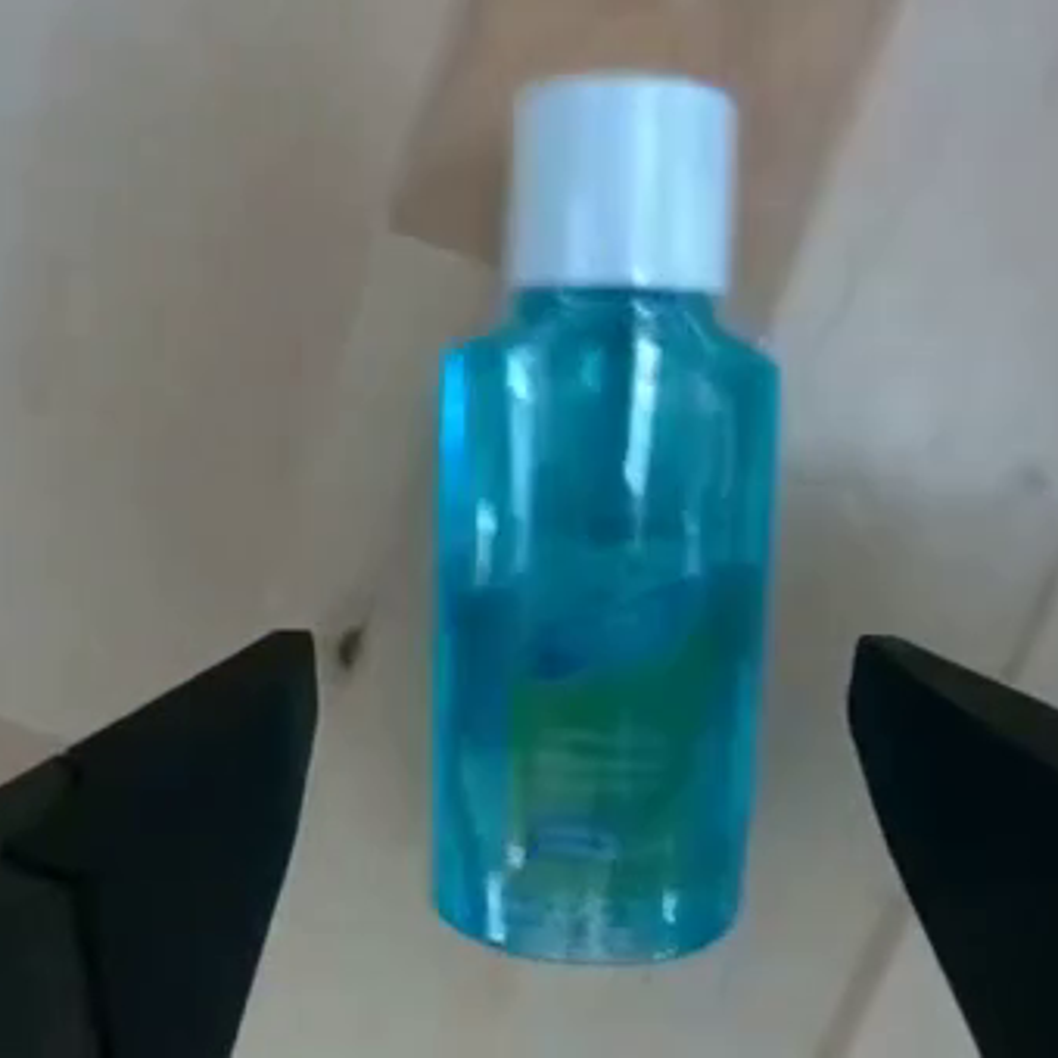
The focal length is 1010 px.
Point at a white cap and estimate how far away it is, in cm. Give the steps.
Location: (623, 160)
Endpoints: (514, 176), (728, 184)
Size in the image = √((728 - 514)² + (184 - 176)²) = 214 px
True size ≈ 2.1 cm
Distance from the camera = focal length × true size / size in the image = 1010 × 2.1 / 214 = 9.9 cm
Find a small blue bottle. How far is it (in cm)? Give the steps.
Location: (608, 402)
Endpoints: (597, 960), (615, 77)
Size in the image = √((615 - 597)² + (960 - 77)²) = 883 px
True size ≈ 8.5 cm
Distance from the camera = focal length × true size / size in the image = 1010 × 8.5 / 883 = 9.7 cm
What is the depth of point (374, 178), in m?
0.116
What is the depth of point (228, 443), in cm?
12.1
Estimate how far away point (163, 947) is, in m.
0.070
